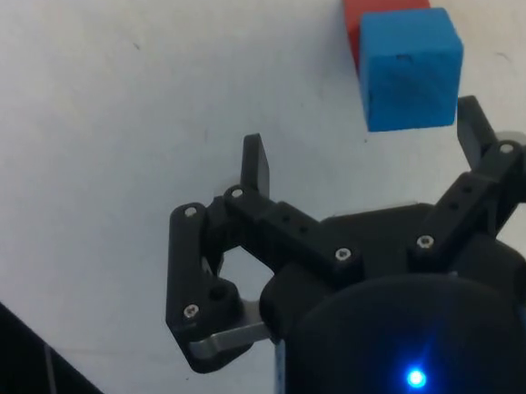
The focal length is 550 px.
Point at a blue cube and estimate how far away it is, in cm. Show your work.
Position in the image: (411, 47)
Edges: (407, 9), (415, 127)
Size in the image = sqrt((415 - 407)^2 + (127 - 9)^2) = 118 px
True size ≈ 6.6 cm
Depth = focal length * true size / size in the image = 550 * 6.6 / 118 = 30.8 cm
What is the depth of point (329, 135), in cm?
44.2
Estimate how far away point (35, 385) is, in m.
0.771
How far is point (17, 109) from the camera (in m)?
0.427
